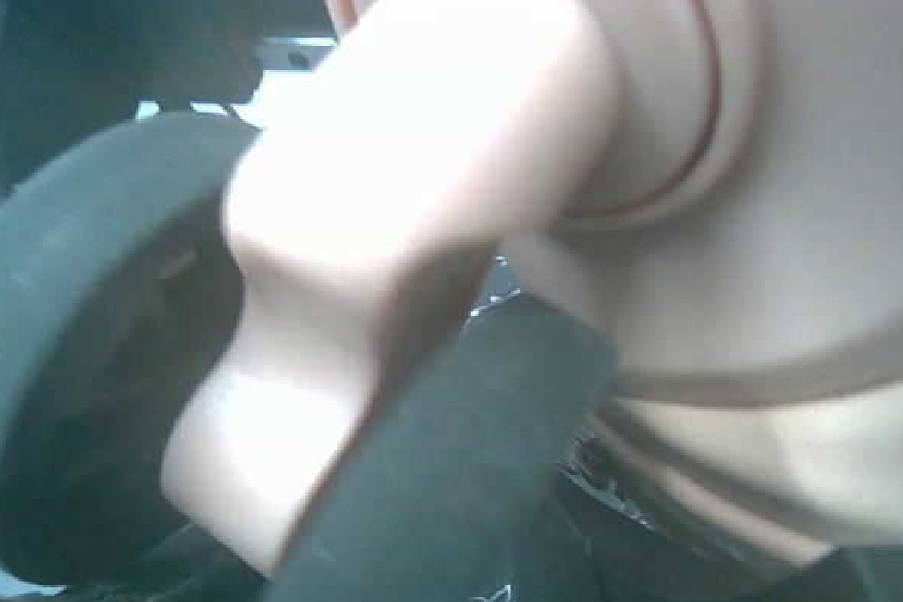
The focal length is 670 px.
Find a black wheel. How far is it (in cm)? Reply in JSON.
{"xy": [72, 334], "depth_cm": 7.1}
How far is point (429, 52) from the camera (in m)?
0.07
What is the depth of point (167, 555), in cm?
8.4
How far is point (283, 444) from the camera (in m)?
0.07
